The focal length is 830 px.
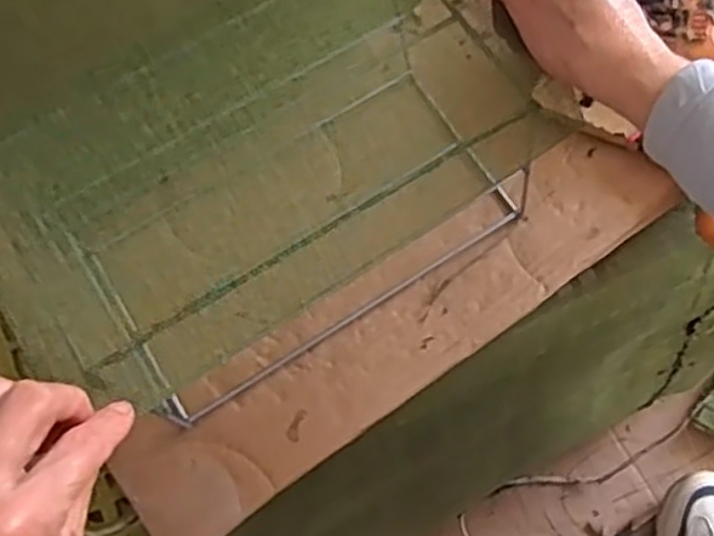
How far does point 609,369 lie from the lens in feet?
2.04

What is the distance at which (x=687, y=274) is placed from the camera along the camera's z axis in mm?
549

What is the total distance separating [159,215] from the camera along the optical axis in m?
0.40

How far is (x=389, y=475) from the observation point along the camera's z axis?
0.55 m

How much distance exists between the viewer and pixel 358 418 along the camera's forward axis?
19.93 inches

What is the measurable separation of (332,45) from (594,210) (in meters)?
0.22

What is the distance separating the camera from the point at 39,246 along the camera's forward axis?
0.40m

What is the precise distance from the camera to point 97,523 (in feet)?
1.75

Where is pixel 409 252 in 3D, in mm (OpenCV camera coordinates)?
(37, -9, 541)

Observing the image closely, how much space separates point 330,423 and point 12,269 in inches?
7.72

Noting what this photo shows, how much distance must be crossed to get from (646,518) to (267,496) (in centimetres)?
43.5

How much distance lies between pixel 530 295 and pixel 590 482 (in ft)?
1.13

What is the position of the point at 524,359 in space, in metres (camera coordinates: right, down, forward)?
(0.112, 0.061, 0.538)

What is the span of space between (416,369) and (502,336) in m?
0.06

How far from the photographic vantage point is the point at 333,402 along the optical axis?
50.9cm

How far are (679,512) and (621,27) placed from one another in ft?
1.67

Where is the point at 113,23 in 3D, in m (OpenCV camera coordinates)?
(-0.165, -0.171, 0.628)

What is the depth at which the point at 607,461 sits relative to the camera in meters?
0.79
